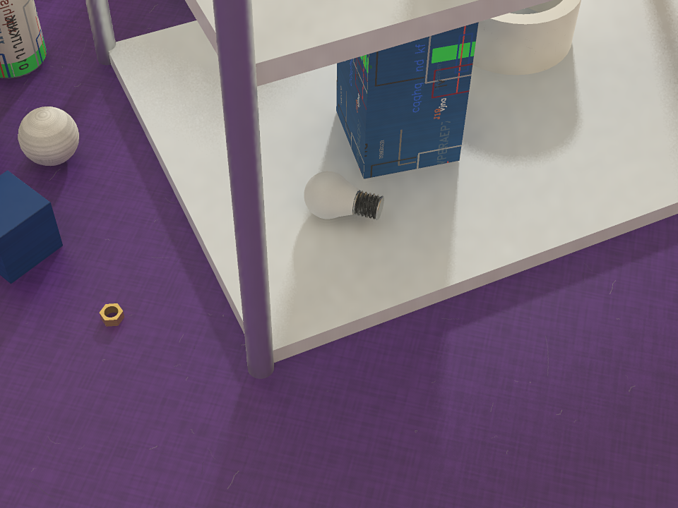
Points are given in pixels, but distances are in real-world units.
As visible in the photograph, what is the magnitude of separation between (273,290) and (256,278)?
0.102m

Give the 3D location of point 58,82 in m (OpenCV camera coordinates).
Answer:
(-0.214, -0.131, 0.824)

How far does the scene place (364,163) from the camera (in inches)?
28.81

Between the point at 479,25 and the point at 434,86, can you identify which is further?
the point at 479,25

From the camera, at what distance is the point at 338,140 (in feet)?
2.520

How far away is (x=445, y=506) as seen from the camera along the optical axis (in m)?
0.602

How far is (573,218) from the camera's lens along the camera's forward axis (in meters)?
0.723

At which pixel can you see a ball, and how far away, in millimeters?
(48, 136), 737 millimeters

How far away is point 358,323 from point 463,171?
14.9cm

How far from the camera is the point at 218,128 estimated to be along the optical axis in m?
0.775

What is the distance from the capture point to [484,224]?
0.719 metres

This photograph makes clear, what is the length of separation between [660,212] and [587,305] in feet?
0.310

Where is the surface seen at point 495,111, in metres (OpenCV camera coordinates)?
(0.115, -0.104, 0.790)

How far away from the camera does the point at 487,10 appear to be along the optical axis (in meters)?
0.519

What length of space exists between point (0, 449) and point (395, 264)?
266 millimetres

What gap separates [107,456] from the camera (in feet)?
2.031

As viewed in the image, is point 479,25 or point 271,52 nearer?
point 271,52

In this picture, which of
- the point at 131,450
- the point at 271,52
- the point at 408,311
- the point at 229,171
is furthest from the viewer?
the point at 408,311
